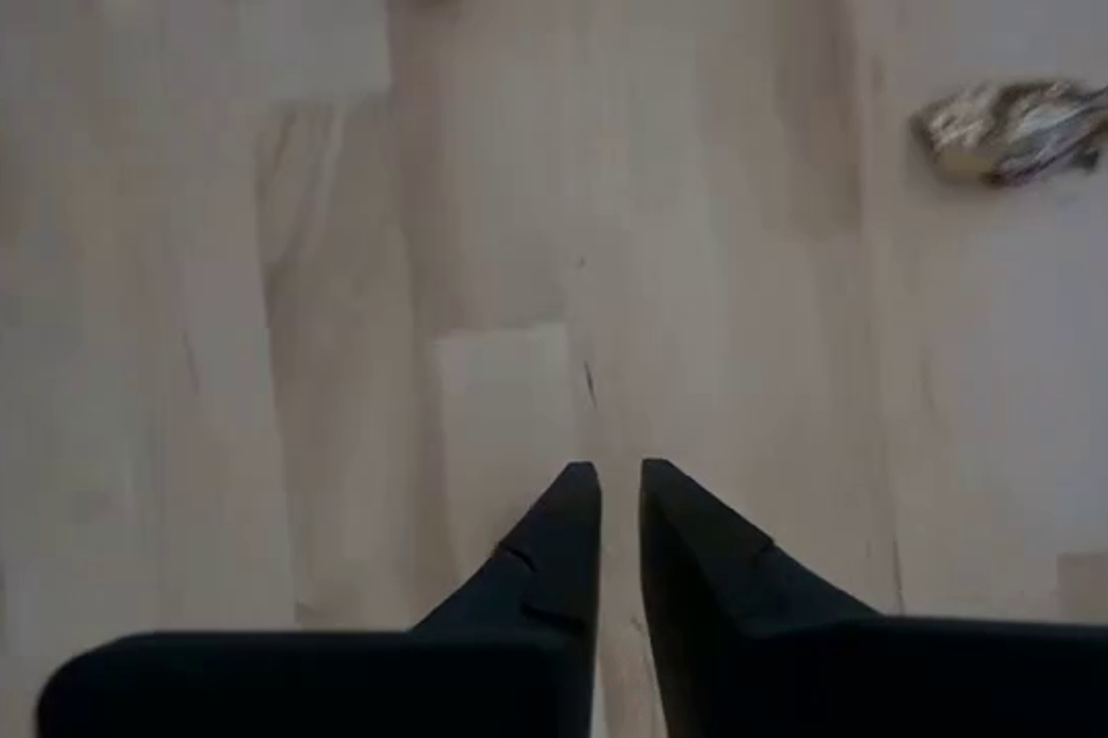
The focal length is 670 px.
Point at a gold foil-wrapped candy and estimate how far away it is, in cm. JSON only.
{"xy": [1012, 132], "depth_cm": 18.5}
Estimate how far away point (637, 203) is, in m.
0.203
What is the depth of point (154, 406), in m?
0.206
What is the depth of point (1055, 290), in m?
0.198
